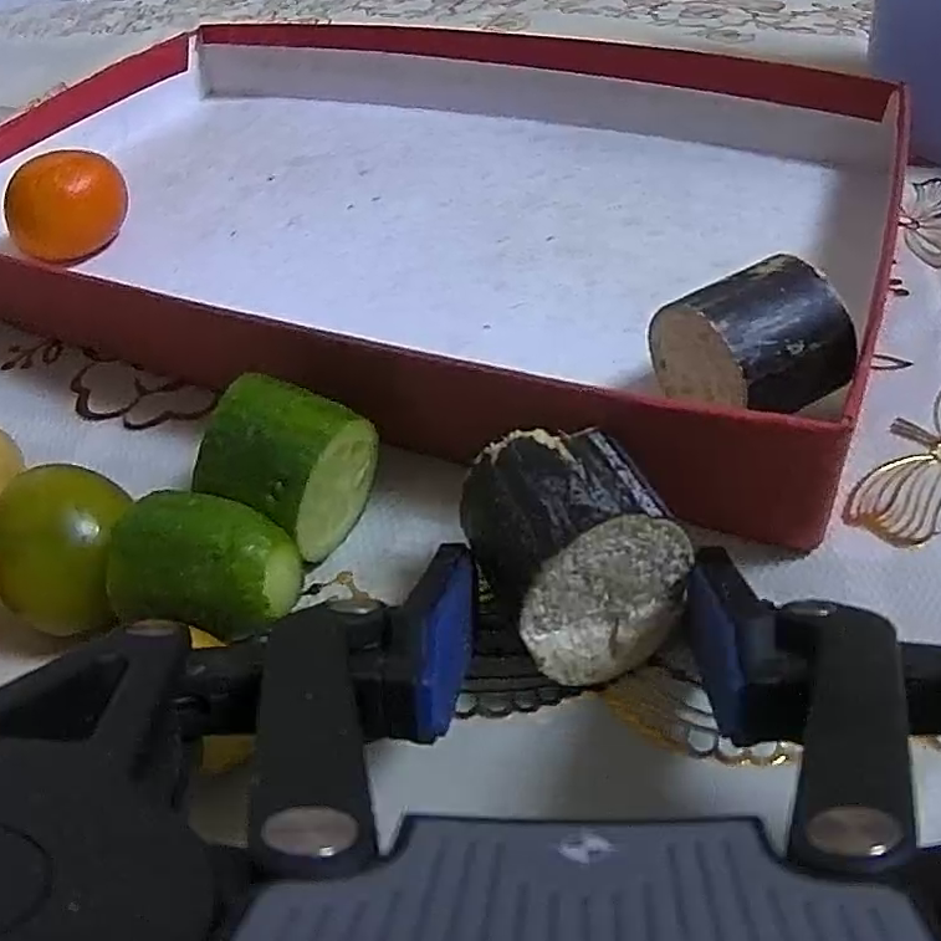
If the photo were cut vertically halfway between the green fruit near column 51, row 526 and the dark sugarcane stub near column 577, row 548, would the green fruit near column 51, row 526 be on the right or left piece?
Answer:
Left
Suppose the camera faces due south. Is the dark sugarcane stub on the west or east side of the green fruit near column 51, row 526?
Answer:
West
